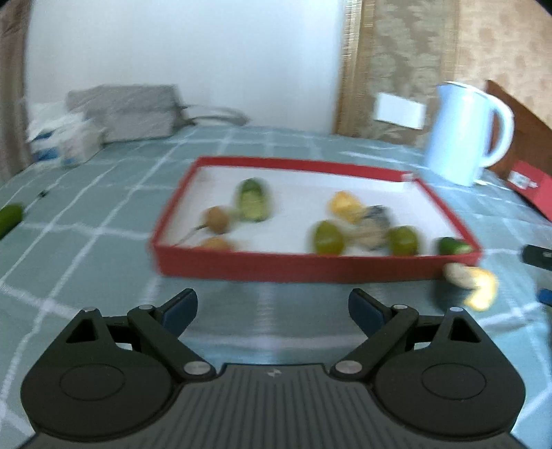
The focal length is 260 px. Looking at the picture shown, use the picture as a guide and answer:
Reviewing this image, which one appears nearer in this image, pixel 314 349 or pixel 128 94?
pixel 314 349

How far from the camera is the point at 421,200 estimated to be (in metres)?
0.33

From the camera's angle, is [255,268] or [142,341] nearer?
[142,341]

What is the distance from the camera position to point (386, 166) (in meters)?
0.48

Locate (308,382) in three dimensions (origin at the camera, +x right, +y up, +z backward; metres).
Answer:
(0.008, -0.038, -0.056)

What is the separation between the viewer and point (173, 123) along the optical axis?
0.50 m

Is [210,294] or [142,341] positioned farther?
[210,294]

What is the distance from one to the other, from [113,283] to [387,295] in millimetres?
224

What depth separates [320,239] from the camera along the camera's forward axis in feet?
0.68

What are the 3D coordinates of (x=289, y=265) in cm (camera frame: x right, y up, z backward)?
(1.1, -2.5, -18.3)

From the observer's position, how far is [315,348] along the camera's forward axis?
6.00 inches

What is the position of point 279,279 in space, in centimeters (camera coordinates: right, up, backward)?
(0.4, -3.7, -19.5)

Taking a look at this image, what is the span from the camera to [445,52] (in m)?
0.55

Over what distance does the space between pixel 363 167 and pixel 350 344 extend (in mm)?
262

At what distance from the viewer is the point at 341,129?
0.70 meters

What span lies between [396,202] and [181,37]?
76.7 cm

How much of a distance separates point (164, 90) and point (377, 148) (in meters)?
0.51

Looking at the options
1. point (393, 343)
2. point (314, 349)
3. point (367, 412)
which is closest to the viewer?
point (367, 412)

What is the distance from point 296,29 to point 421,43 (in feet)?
1.30

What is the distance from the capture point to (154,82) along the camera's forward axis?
0.67m

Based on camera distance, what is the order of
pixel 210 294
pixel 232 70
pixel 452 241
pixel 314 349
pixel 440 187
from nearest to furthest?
1. pixel 314 349
2. pixel 210 294
3. pixel 452 241
4. pixel 440 187
5. pixel 232 70

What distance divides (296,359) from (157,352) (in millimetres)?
102

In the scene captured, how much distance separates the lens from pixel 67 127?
33.5cm
